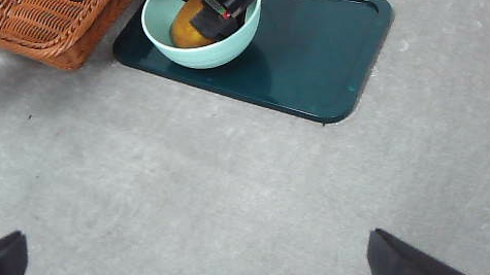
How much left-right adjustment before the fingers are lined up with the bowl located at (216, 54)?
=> Right by 0.017 m
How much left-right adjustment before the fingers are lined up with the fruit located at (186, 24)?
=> Left by 0.011 m
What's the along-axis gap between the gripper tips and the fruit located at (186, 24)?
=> Approximately 0.362 m
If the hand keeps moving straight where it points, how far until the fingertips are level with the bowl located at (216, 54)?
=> Approximately 0.325 m
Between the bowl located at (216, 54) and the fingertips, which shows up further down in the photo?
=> The fingertips
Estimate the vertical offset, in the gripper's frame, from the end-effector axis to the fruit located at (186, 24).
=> Up by 0.007 m
